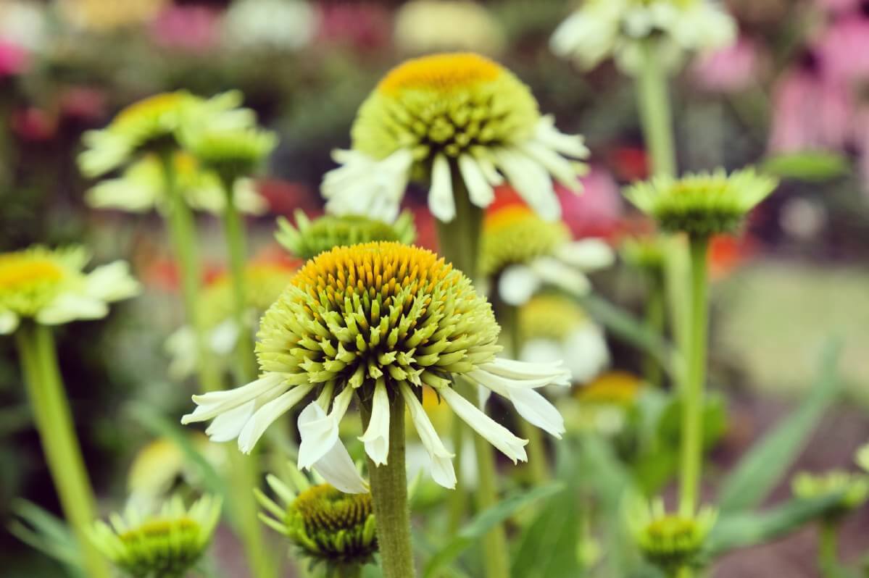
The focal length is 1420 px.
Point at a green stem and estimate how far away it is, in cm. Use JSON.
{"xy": [695, 382], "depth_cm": 39.7}
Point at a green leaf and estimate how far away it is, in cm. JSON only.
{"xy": [780, 442], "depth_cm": 46.7}
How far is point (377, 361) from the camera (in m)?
0.294
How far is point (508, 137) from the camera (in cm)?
38.3
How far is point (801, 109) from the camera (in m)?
0.590
